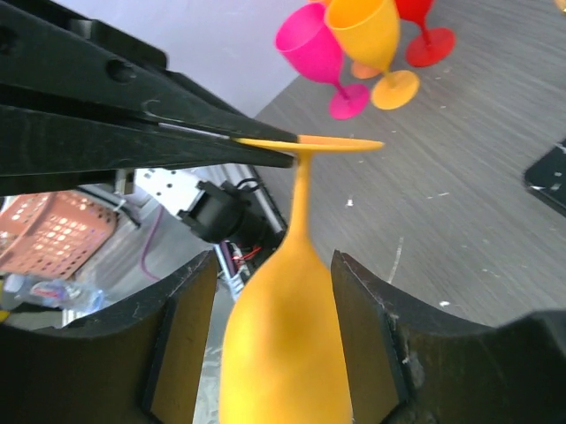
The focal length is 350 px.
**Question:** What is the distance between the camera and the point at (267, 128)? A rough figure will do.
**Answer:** 6 in

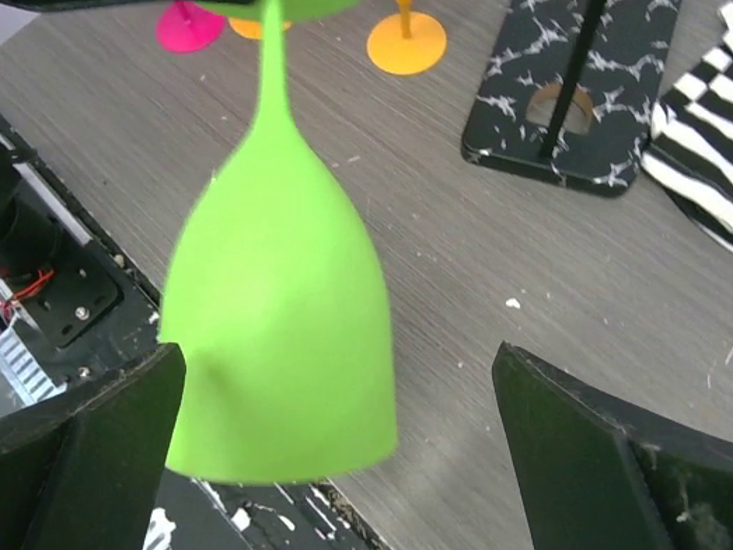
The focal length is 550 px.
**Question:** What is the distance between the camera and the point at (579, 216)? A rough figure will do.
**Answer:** 18 in

